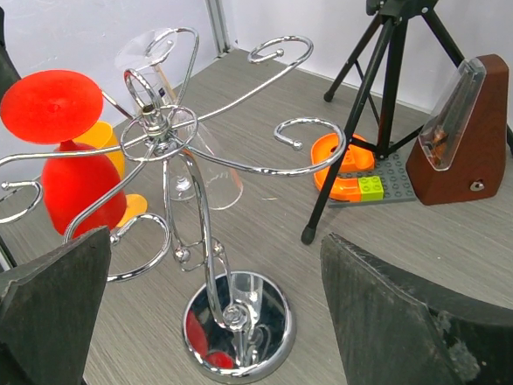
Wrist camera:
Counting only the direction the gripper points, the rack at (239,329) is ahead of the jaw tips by 8.8 centimeters.
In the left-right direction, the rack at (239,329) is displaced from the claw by 2.8 centimeters right.
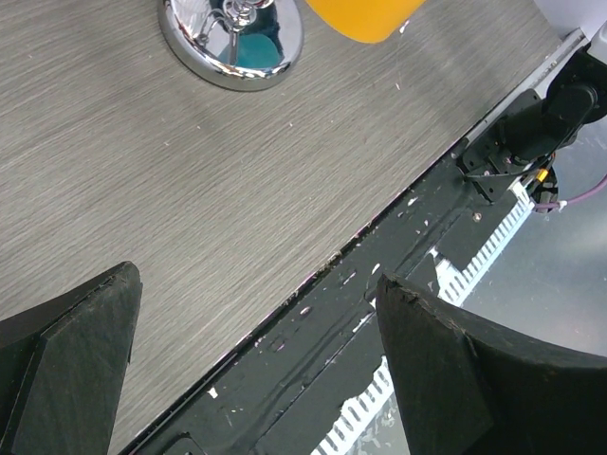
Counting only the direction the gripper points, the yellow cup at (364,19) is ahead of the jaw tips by 14.1 centimeters.
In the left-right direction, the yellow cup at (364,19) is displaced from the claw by 5.5 centimeters right.
